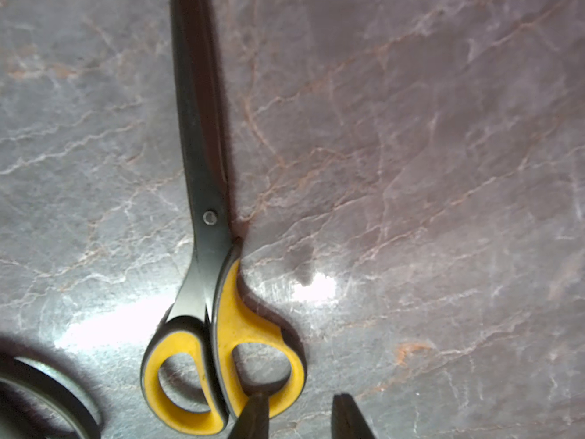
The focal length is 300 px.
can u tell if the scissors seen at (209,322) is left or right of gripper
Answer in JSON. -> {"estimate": "left"}
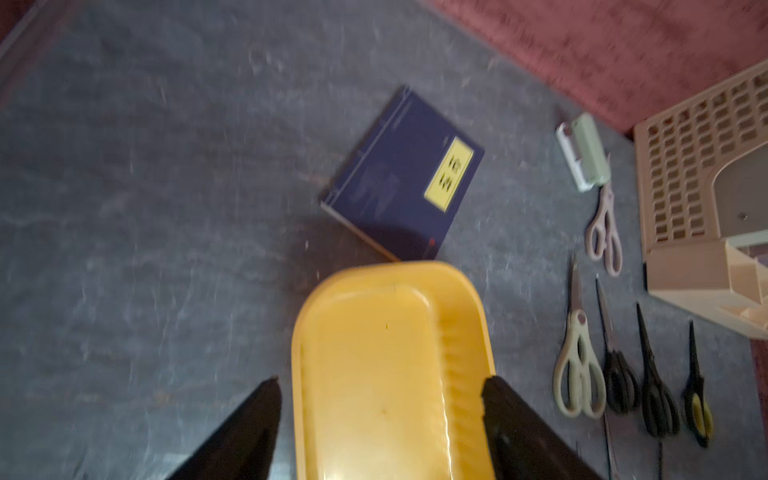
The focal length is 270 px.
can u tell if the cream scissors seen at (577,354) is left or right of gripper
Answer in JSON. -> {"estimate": "right"}
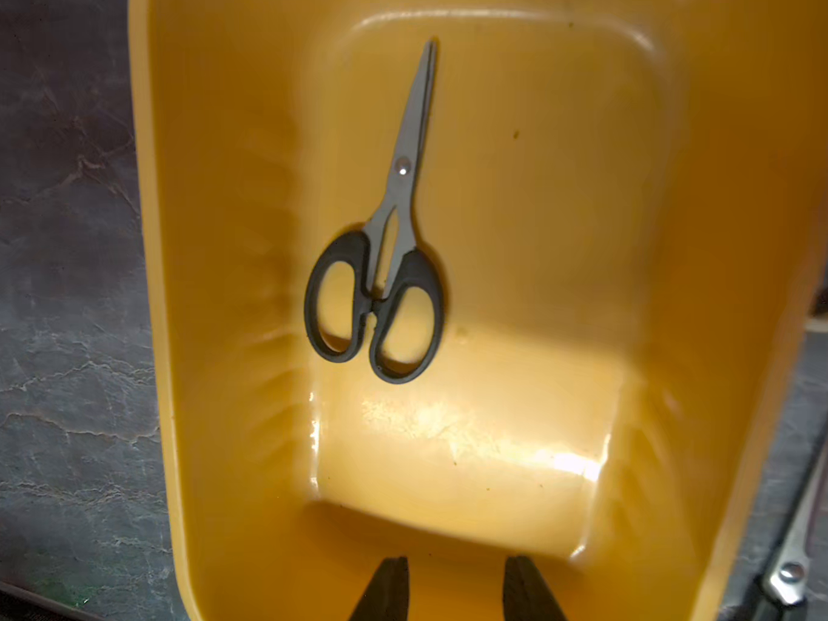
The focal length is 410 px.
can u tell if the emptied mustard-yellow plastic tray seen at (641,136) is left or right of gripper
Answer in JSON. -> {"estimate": "right"}
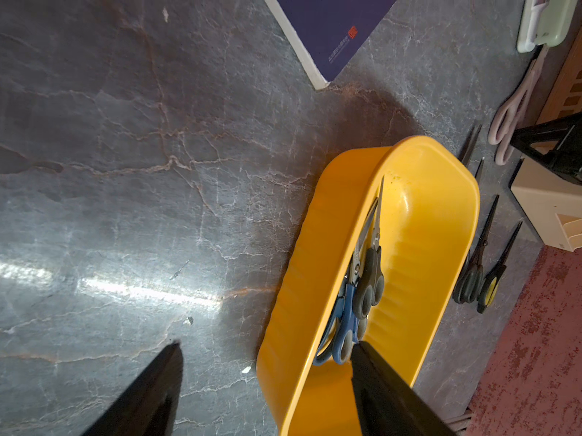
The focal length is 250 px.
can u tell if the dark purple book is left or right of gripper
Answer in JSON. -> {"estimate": "right"}
